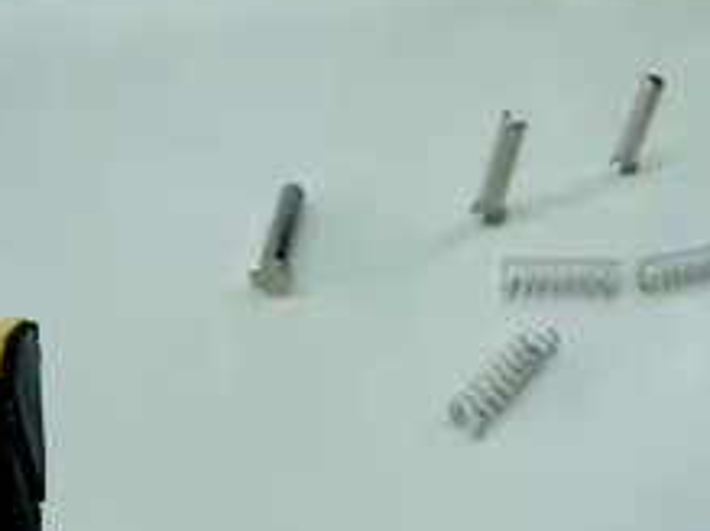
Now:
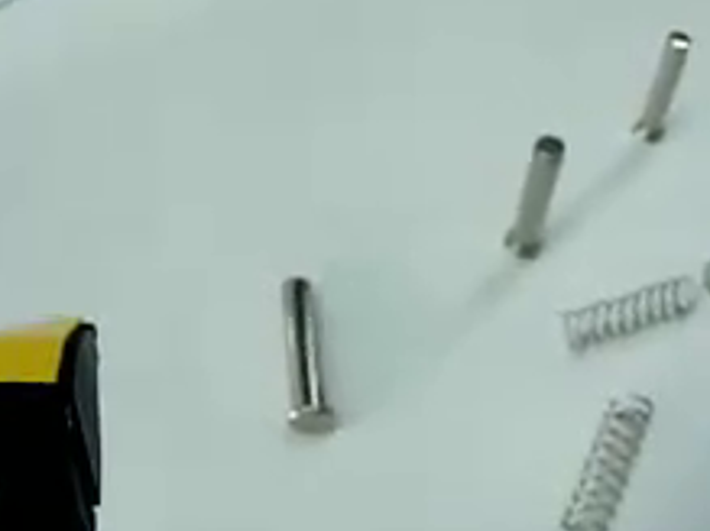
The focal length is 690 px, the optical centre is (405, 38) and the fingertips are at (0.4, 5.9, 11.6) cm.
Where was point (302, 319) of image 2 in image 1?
[291, 211]
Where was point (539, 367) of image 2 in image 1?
[472, 295]
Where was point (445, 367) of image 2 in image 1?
[394, 276]
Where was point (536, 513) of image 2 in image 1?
[431, 397]
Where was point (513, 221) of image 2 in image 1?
[481, 191]
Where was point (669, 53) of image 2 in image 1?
[643, 91]
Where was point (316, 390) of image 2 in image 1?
[285, 260]
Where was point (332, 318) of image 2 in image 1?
[313, 223]
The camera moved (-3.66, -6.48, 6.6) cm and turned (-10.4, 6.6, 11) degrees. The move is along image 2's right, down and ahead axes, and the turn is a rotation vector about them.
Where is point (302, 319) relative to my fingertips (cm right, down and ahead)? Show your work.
Match in image 1: (291, 211)
Lens distortion: noticeable, but triangulation still works here
With the camera's turn undone = (291, 211) rotated by (10.4, -6.6, -11) degrees = (236, 111)
Parallax in y = 111 - 319 = -208 px
Pixels from centre = 111 - 38 = 73 px
Depth = (focal length × move down - pixels from centre × move ahead) / parallax = (690 × (-6.48) - 73 × 6.6) / (-208) = (-4471.2 - 481.8) / (-208) = -4953 / (-208) = 23.8 cm
Right of the camera ≈ -3.8 cm
Down from the camera ≈ 10.4 cm
Offset = (right, down, depth) - fingertips = (-3.8, 10.4, 23.8) - (0.4, 5.9, 11.6) = (-4.2, 4.5, 12.2) cm
Between the fingers? no
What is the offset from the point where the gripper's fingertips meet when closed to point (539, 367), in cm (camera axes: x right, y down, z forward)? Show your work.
Match in image 1: (472, 295)
Lens distortion: too large to triangulate
Depth by eye ≈ 22.2 cm
Right of the camera ≈ 4.8 cm
Down from the camera ≈ 11.7 cm
Offset = (right, down, depth) - fingertips = (4.8, 11.7, 22.2) - (0.4, 5.9, 11.6) = (4.4, 5.8, 10.6) cm
Between the fingers? no
